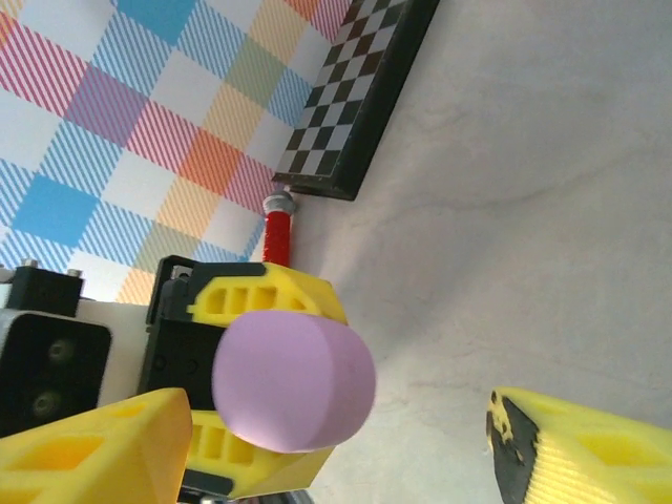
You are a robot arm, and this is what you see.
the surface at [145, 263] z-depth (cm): 70.2
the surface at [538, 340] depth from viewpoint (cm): 33.3
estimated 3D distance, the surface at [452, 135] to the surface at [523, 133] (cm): 8.9
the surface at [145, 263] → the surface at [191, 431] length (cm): 67.1
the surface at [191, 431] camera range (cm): 9.5
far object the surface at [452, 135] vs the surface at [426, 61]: surface at [426, 61]
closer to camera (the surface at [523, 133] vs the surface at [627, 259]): surface at [627, 259]
